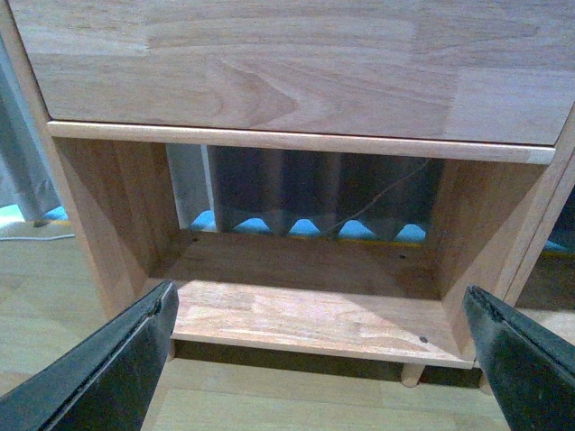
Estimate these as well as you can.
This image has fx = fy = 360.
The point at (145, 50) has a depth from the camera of 13.8 in.
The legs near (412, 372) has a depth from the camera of 25.2 in.
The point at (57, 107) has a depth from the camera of 15.4 in.
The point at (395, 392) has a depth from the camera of 26.1 in.
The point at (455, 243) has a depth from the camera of 23.0 in.
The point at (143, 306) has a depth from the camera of 3.4 in.
